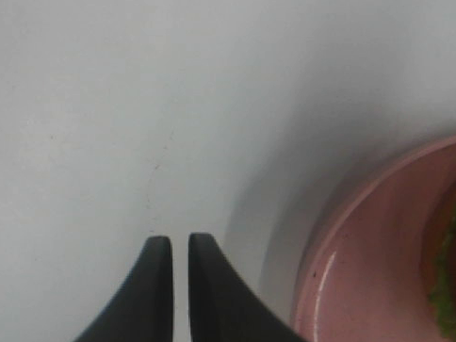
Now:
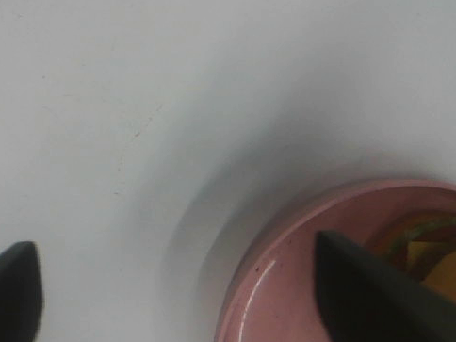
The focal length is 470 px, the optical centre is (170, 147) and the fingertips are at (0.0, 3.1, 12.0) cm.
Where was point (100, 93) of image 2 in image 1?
[111, 136]
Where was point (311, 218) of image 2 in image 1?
[356, 207]
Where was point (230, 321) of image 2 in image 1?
[301, 334]
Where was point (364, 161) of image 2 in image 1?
[403, 129]
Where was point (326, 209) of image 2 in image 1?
[370, 193]
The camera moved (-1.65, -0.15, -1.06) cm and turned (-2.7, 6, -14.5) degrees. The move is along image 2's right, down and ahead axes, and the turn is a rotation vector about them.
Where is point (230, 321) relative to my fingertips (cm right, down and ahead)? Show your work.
Match in image 1: (301, 334)
Lens distortion: small
With the camera's turn undone = (301, 334) rotated by (2.7, -6, 14.5) degrees = (202, 326)
Parallax in x = 202 - 230 = -28 px
Pixels from centre = 202 - 170 = 32 px
Depth = (focal length * move right - pixels from centre * move ahead) / parallax = (470 * (-1.65) - 32 * (-1.06)) / (-28) = (-775.5 - (-33.92)) / (-28) = -741.58 / (-28) = 26.5 cm
Right of the camera = (x - centre x) * depth / focal length = (230 - 170) * 26.5 / 470 = 3.4 cm
Down from the camera = (y - centre y) * depth / focal length = (321 - 147) * 26.5 / 470 = 9.8 cm
Offset = (right, down, depth) - fingertips = (3.4, 9.8, 26.5) - (0.0, 3.1, 12.0) = (3.4, 6.7, 14.5) cm
Between the fingers? no
